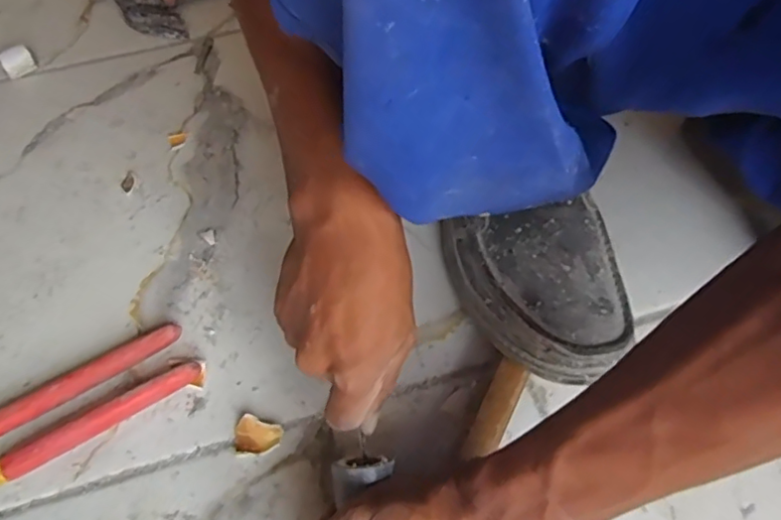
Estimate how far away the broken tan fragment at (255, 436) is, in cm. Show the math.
Edges: (234, 433), (283, 433)
Actual size ≈ 3.1 cm
Size in pixels = 283 - 234 = 49 px
Focal length ≈ 580 px
Distance = focal length * actual size / size in pixels = 580 * 3.1 / 49 = 36.7 cm
